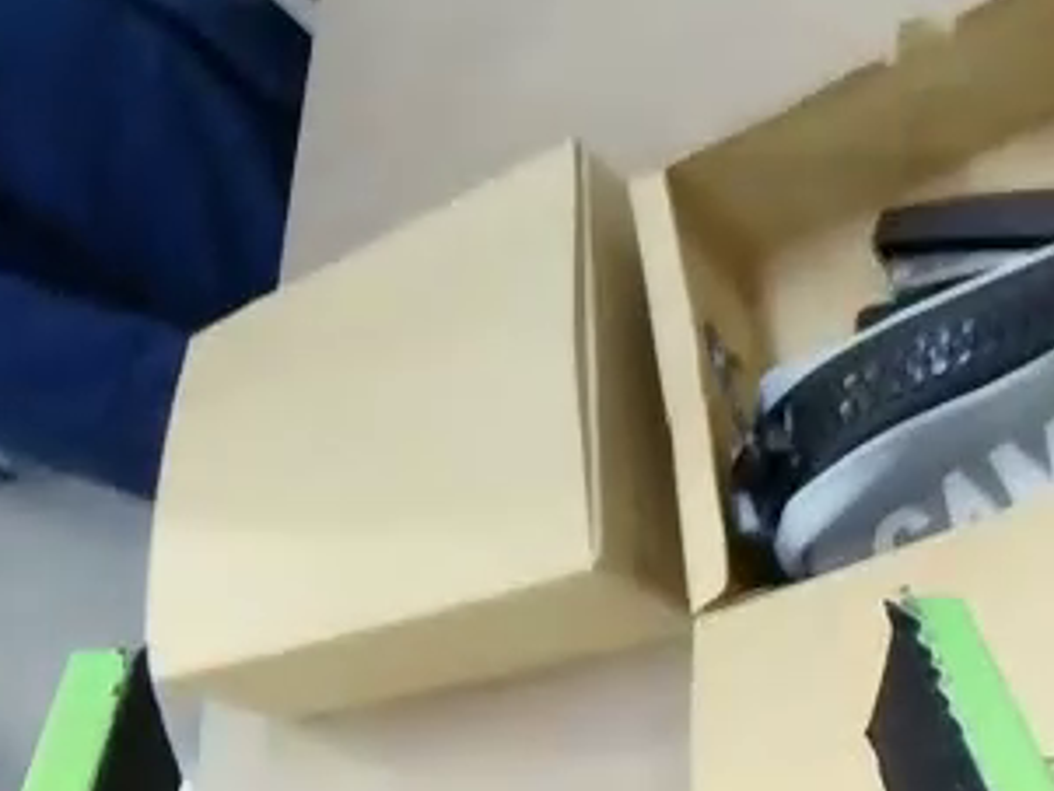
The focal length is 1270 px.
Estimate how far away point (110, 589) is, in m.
1.95
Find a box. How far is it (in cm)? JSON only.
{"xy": [418, 456], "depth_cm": 48.0}
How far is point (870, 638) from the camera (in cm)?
33.3
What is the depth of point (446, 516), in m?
0.46
